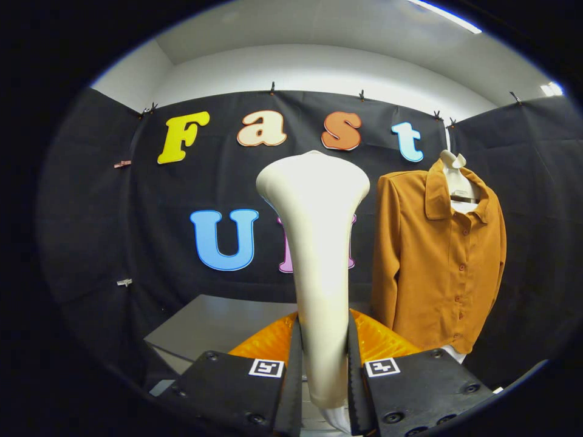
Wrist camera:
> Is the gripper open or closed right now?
The gripper is closed around a white object.
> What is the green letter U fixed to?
The U is blue, and it's on a black curtain.
> How far is point <404, 147> from me, looking through this camera?
35.2 inches
> Looking at this photo, what's the depth of point <361, 84>?
35.8 inches
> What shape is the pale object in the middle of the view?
It is long and narrow, flaring out into a wider, rounded top.
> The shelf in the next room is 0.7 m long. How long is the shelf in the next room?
0.7 m
> Which is further off, the hanging shirt at <437, 266> or point <184, 109>?
point <184, 109>
> What's the distance from my viewpoint to point <177, 305>?
32.3 inches
